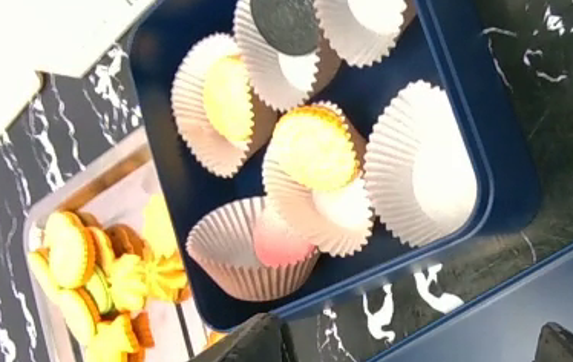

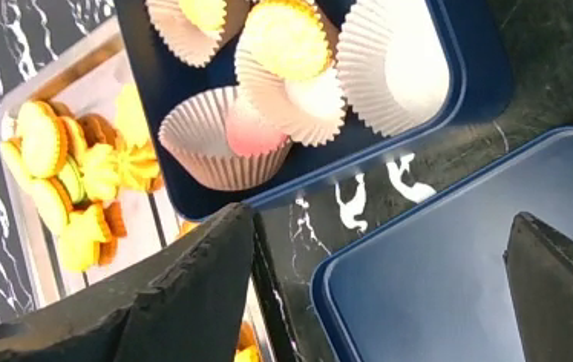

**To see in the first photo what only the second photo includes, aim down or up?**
Down.

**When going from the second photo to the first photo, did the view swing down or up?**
Up.

